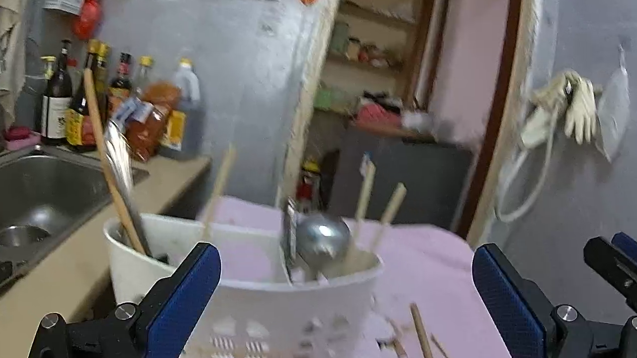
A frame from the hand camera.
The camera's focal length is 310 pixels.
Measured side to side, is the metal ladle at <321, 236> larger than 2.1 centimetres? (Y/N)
Y

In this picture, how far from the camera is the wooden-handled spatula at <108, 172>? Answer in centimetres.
16.6 centimetres

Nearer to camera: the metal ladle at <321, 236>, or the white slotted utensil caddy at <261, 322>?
the white slotted utensil caddy

